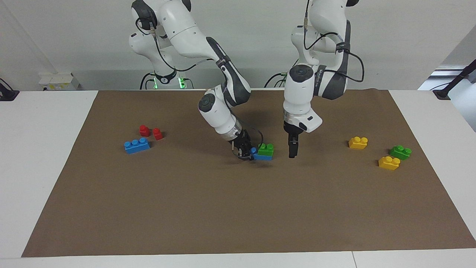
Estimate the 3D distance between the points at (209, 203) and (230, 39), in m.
1.264
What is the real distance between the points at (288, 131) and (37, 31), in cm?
186.5
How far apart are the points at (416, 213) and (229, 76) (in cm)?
87.8
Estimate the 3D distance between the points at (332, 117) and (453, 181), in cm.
55.2
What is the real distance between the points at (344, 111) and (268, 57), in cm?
90.1
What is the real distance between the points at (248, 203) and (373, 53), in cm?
170.6
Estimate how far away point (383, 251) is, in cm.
79.5
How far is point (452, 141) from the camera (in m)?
1.079
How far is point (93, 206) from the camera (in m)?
0.863
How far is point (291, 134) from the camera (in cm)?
79.8
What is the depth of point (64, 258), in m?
0.759
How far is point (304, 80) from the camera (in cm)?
64.2
